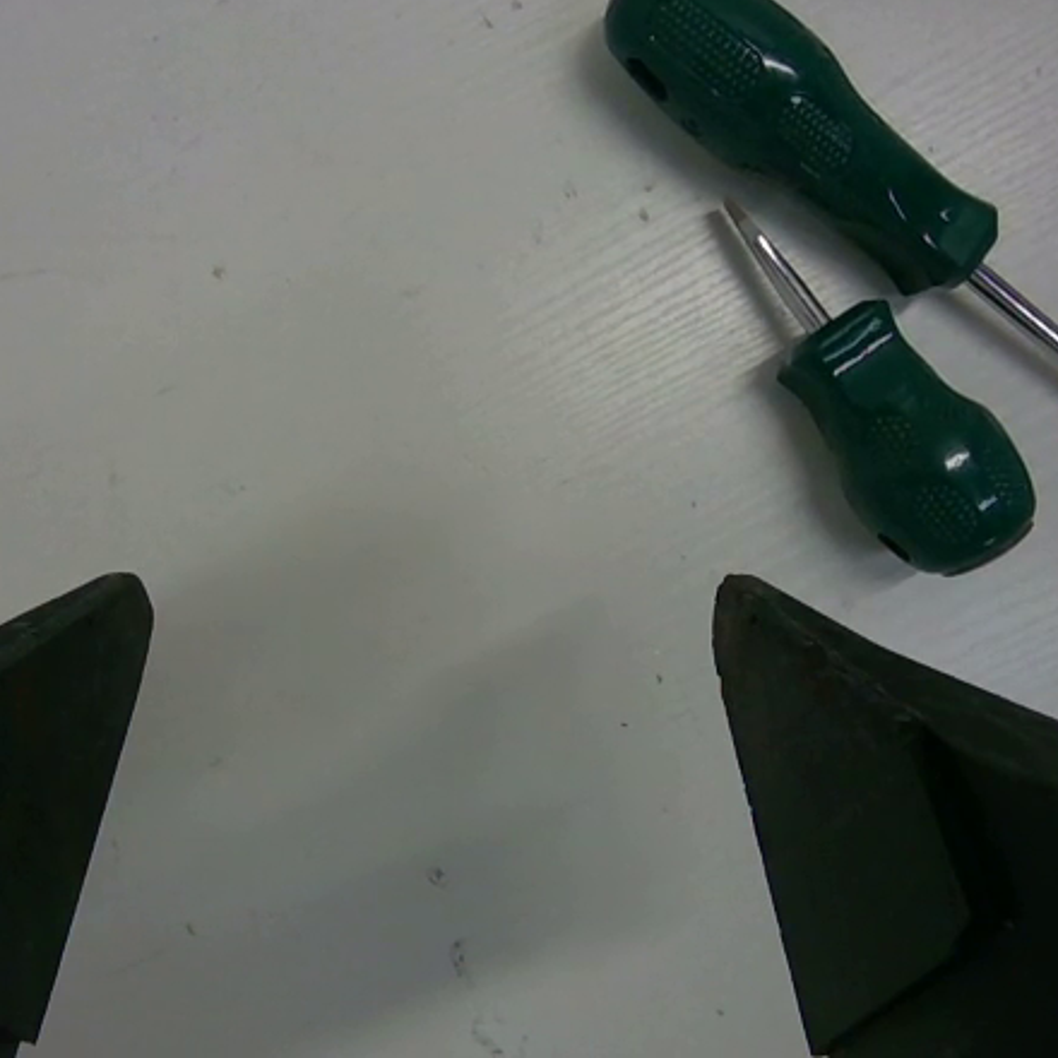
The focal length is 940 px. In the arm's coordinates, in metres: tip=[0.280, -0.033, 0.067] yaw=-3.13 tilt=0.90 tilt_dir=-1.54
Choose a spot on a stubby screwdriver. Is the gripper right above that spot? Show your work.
Stubby screwdriver: at (931, 470)
Going straight down, the gripper lands at: (445, 569)
Error right in the image ≈ 0.100 m
Error up in the image ≈ 0.021 m
Image right, in the arm's axes = (cos(yaw), sin(yaw)) = (cos(-3.13), sin(-3.13)) = (-1.000, -0.012)
Image up, in the arm's axes = (-sin(yaw), cos(yaw)) = (0.012, -1.000)
Move = error right · image right + error up · image up = 0.100 · (-1.000, -0.012) + 0.021 · (0.012, -1.000) = (-0.100, -0.022) m
New position = tip + move = (0.280, -0.033) + (-0.100, -0.022) = (0.180, -0.055) m
Distance to move = √((-0.100)² + (-0.022)²) = 0.102 m
Lined up (within 0.02 m)? 0.102 ≥ 0.02, so no
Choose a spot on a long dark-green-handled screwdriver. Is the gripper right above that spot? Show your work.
Long dark-green-handled screwdriver: at (712, 49)
Going straight down, the gripper lands at: (445, 569)
Error right in the image ≈ 0.056 m
Error up in the image ≈ 0.107 m
Image right, in the arm's axes = (cos(yaw), sin(yaw)) = (cos(-3.13), sin(-3.13)) = (-1.000, -0.012)
Image up, in the arm's axes = (-sin(yaw), cos(yaw)) = (0.012, -1.000)
Move = error right · image right + error up · image up = 0.056 · (-1.000, -0.012) + 0.107 · (0.012, -1.000) = (-0.055, -0.108) m
New position = tip + move = (0.280, -0.033) + (-0.055, -0.108) = (0.225, -0.141) m
Distance to move = √((-0.055)² + (-0.108)²) = 0.121 m
Lined up (within 0.02 m)? 0.121 ≥ 0.02, so no
